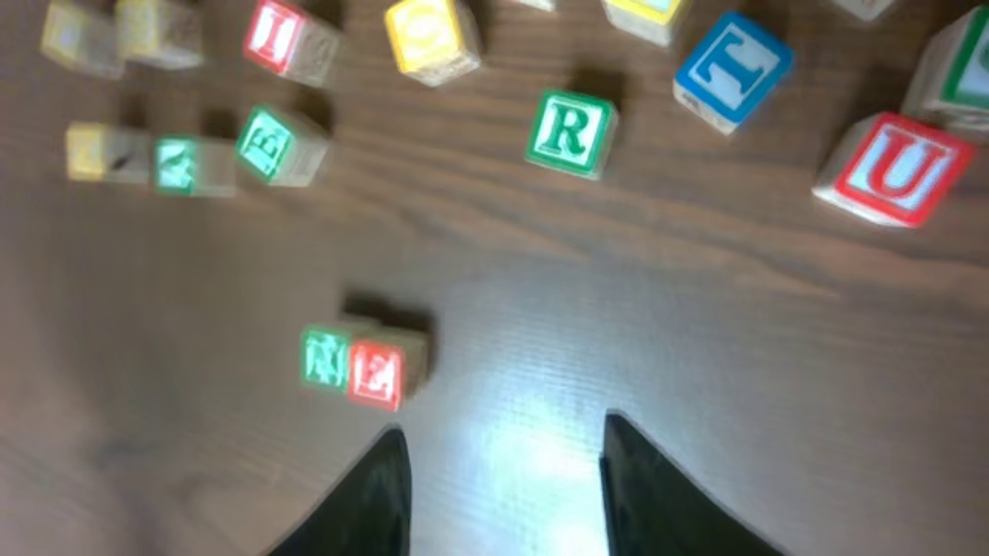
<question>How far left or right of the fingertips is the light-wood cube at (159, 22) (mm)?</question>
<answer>184 millimetres left</answer>
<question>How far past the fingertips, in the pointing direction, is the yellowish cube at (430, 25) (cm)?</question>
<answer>around 17.3 centimetres</answer>
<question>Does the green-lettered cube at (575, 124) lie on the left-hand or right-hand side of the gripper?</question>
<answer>right</answer>
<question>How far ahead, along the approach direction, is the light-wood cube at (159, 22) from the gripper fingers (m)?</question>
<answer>around 0.235 metres</answer>
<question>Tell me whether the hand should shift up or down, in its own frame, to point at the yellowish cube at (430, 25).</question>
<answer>up</answer>
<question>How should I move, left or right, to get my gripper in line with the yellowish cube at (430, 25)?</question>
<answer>left</answer>
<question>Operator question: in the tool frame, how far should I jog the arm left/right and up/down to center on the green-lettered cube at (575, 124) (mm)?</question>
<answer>34 millimetres right, then 43 millimetres up</answer>
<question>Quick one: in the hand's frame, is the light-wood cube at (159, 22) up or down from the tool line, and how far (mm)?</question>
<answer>85 millimetres up</answer>
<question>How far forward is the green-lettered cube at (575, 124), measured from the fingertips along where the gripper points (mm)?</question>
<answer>around 139 millimetres</answer>
